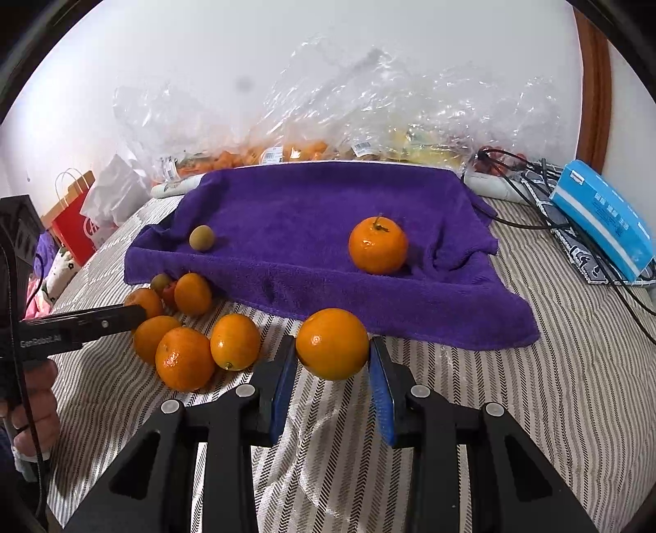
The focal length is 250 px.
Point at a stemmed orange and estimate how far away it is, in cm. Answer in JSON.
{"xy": [377, 245], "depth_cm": 16.9}
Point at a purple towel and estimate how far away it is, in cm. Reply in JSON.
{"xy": [307, 205], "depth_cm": 28.5}
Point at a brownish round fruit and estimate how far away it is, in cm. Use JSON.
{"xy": [201, 238], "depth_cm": 22.9}
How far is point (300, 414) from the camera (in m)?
0.124
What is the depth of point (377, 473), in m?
0.096
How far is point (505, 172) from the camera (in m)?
0.262
